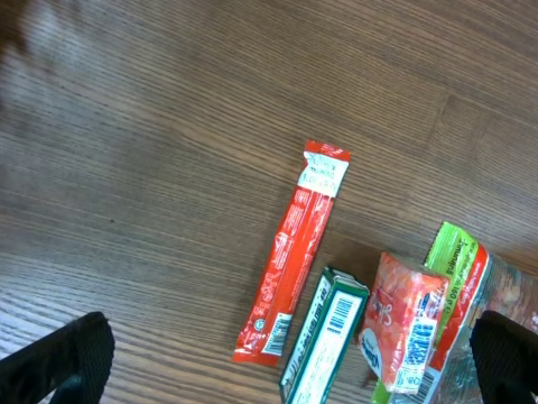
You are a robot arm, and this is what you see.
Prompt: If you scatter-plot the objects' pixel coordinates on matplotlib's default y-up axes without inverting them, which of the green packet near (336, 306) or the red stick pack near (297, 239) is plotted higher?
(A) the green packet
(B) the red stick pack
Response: (A)

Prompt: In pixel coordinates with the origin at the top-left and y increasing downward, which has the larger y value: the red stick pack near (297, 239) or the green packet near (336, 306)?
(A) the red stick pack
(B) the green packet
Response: (B)

